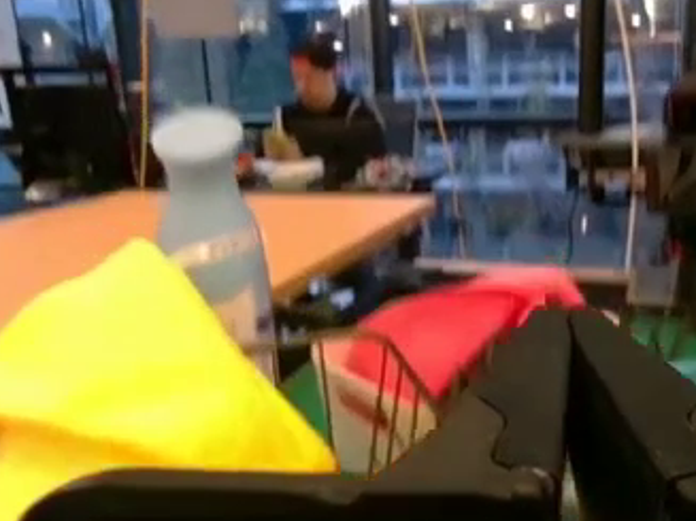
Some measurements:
In this photo, of the spot at (x=109, y=32) and the spot at (x=122, y=300), the more distant one is the spot at (x=109, y=32).
The z-distance from the camera to the spot at (x=173, y=92) is 12.9 feet.
The spot at (x=109, y=32) and the spot at (x=122, y=300) are 13.6 feet apart.
The z-distance from the camera to the spot at (x=218, y=419) is 1.0 feet.
As far as I can tell, the spot at (x=548, y=90) is 11.1 feet from the camera.
The scene depth at the spot at (x=171, y=88) is 12.9 feet.
